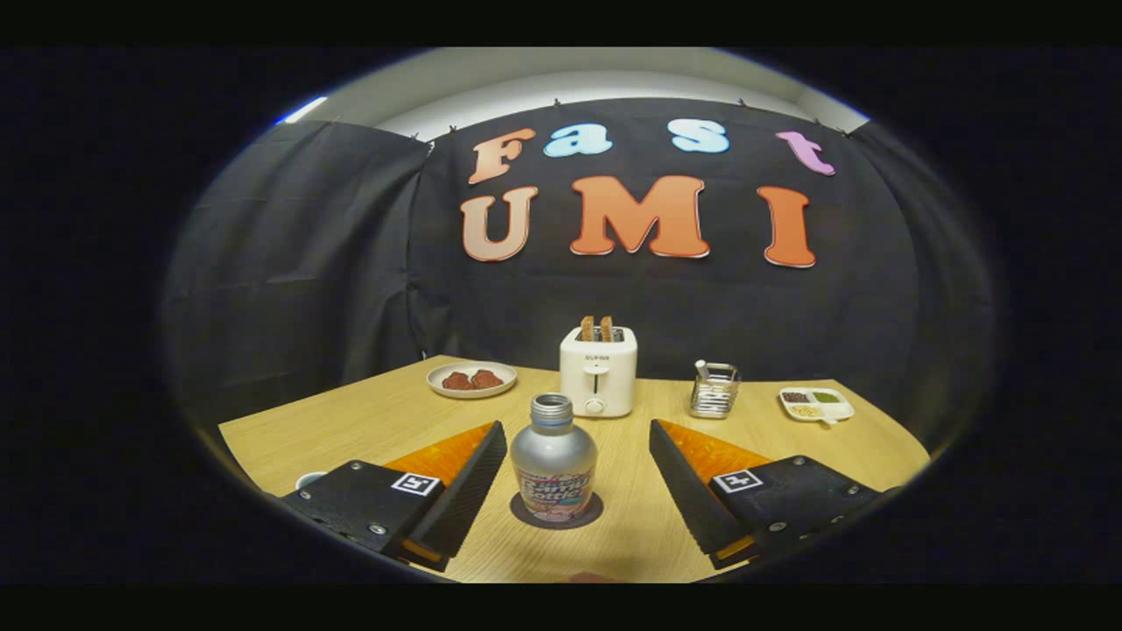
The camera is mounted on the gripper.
The physical width of the white toaster at pixel (598,362) comes out to 131 mm.
The camera is separated from the white toaster at pixel (598,362) by 475 mm.
